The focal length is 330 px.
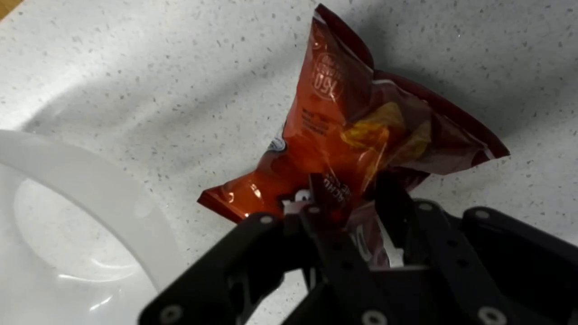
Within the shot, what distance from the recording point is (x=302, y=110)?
173 mm

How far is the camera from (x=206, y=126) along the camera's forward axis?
0.719 ft

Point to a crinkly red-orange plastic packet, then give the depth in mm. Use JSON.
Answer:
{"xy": [316, 144], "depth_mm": 172}

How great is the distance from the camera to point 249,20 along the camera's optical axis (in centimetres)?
19.4

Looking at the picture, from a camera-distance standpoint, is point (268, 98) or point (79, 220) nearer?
point (268, 98)

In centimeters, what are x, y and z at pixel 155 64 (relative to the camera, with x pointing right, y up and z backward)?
(-8.5, 5.8, -20.5)

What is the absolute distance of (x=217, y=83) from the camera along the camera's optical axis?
0.682 ft

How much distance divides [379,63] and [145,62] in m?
0.14

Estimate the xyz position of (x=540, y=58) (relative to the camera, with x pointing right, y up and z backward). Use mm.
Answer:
(149, 60, -197)

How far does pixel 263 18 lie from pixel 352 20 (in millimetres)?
52

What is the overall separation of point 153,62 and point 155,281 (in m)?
0.13

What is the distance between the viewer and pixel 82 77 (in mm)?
209

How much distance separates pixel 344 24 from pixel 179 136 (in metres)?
0.13

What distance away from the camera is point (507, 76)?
0.20 metres

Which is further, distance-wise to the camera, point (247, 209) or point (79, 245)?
point (79, 245)

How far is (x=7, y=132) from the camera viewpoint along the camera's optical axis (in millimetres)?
165

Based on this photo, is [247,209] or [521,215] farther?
[521,215]

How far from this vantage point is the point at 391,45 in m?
0.20
